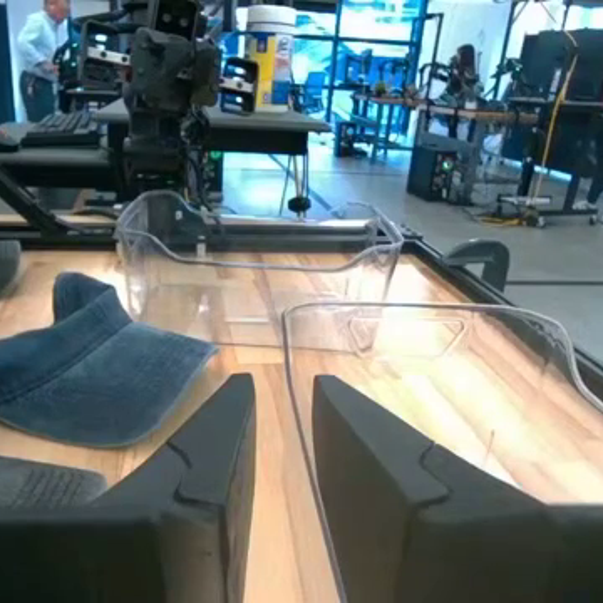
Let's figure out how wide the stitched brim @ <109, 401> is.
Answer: 7.1 cm
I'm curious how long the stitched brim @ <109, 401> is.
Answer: 12.9 cm
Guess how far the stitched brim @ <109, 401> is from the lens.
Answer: 37.9 cm
